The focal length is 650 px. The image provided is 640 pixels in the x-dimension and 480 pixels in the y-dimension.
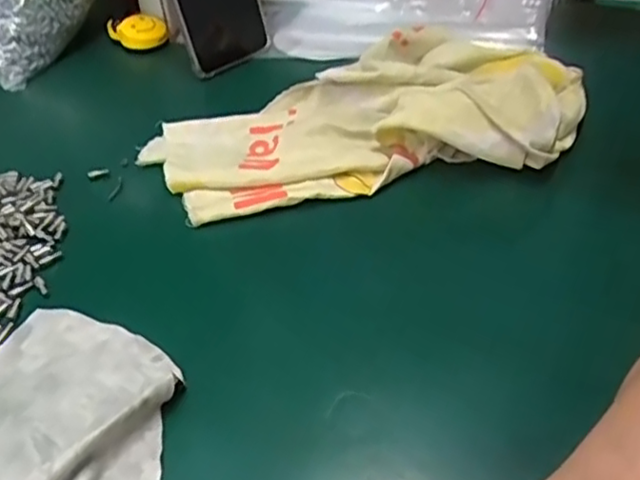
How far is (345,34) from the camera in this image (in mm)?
546

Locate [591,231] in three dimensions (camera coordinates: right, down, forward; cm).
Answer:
(16.8, -0.5, 39.8)

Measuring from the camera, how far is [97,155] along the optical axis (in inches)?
23.91

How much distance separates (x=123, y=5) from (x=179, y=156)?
0.810 ft

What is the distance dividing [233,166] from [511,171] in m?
0.182

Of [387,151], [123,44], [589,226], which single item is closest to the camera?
[589,226]

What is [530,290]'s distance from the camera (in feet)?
1.350

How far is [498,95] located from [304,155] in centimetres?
13.2

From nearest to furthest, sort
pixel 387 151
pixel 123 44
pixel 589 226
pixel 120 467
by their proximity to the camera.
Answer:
pixel 120 467
pixel 589 226
pixel 387 151
pixel 123 44

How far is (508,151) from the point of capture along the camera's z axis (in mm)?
411

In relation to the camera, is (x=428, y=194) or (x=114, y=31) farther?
(x=114, y=31)

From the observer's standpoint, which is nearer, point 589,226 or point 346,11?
point 589,226

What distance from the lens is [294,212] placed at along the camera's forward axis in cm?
41.2

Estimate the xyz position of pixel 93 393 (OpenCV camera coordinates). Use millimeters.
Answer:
(-109, 74, 310)

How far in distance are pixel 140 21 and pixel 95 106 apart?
0.291 ft

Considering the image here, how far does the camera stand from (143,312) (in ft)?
1.550

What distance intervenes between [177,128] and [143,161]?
0.134ft

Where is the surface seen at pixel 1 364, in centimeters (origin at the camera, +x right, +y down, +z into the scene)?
(-15.8, 6.2, 32.0)

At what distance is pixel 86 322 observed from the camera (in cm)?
34.5

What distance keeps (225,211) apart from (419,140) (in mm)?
136

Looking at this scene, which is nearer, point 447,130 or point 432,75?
point 447,130

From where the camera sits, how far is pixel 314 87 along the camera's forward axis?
0.488m

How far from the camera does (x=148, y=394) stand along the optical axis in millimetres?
288
